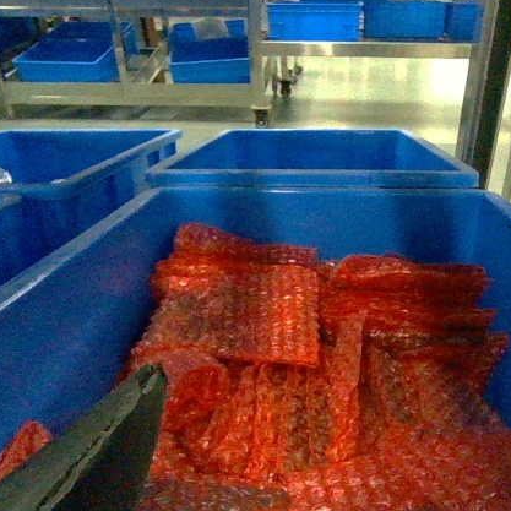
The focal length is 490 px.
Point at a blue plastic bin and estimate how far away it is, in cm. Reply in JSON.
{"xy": [264, 159], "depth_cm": 93.4}
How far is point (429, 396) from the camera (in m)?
0.337
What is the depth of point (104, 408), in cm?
8.1
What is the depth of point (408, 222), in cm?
50.6
